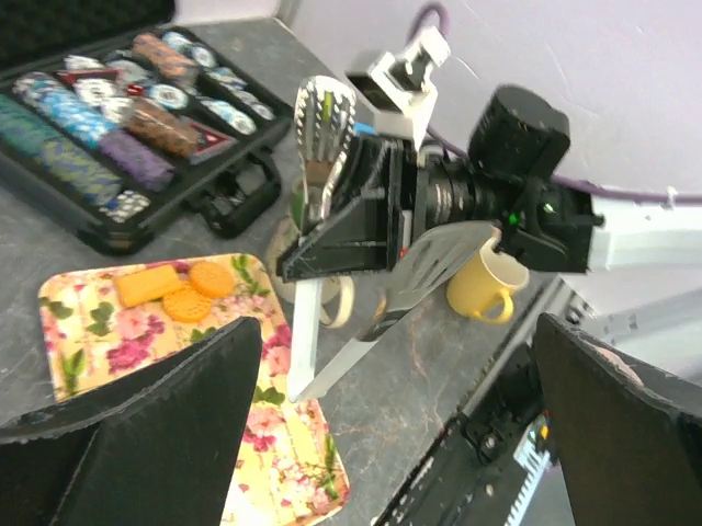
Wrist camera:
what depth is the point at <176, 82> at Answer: Around 62 cm.
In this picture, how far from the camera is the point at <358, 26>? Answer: Around 86 cm.
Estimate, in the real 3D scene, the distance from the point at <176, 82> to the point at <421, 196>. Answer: Around 43 cm.
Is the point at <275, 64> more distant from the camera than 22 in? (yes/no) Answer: Yes.
